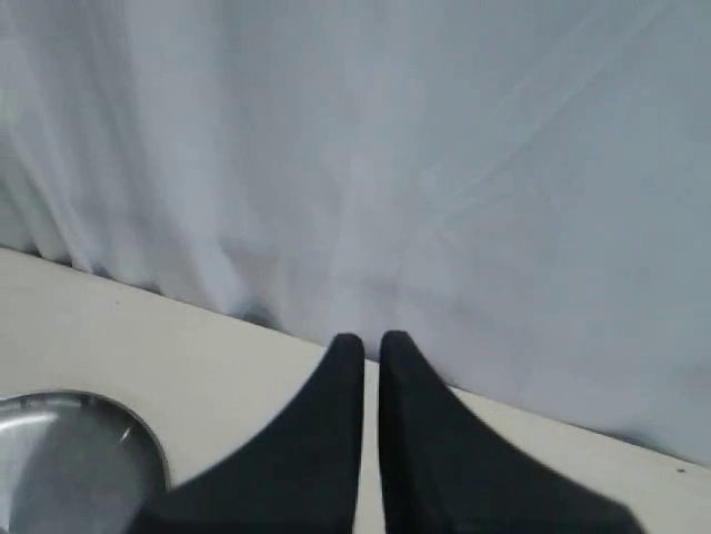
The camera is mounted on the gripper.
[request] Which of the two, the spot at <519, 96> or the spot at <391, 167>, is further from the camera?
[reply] The spot at <391, 167>
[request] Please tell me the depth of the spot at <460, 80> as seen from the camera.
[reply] 37.5 cm
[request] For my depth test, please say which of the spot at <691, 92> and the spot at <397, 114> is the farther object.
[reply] The spot at <397, 114>
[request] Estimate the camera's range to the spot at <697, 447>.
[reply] 53.2 cm
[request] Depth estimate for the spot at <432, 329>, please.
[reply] 54.6 cm
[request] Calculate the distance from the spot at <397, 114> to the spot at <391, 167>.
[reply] 4.7 cm
